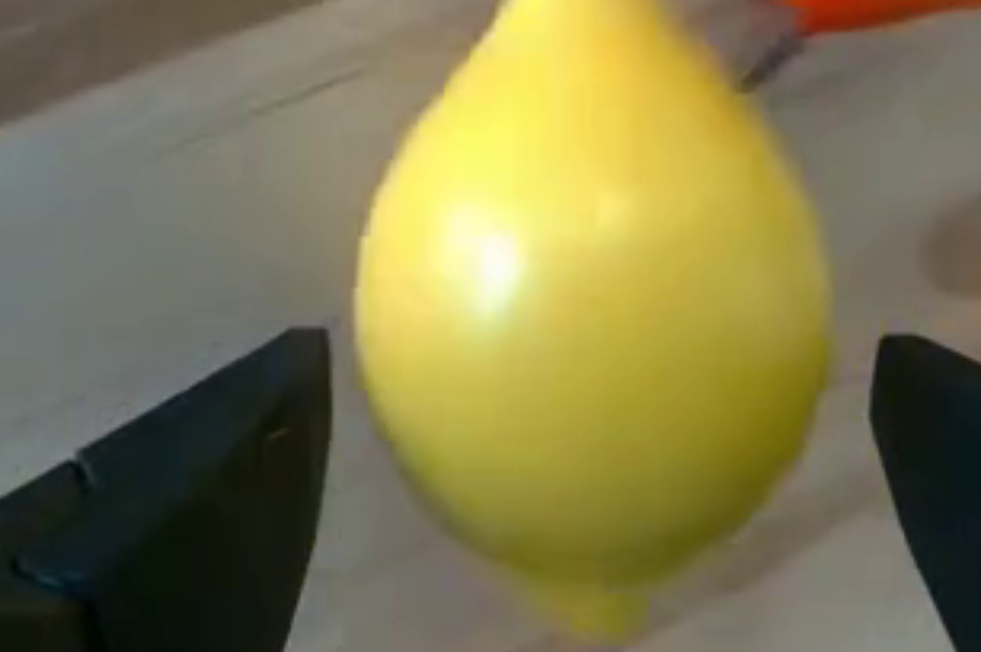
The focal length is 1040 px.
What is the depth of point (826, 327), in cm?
9.4
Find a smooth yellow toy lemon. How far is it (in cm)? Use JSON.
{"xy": [592, 292], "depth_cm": 8.2}
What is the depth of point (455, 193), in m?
0.09
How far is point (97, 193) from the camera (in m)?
0.10
